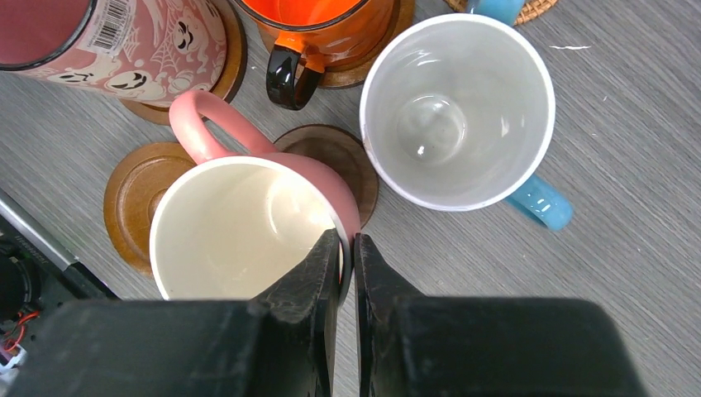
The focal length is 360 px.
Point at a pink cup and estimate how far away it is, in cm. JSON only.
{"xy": [246, 211], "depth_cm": 18.0}
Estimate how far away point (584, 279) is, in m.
0.255
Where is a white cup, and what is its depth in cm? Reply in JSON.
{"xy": [478, 74], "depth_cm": 17.0}
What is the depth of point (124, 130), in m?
0.277
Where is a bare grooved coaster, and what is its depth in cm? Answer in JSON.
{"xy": [322, 142], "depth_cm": 25.6}
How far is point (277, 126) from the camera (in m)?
0.265
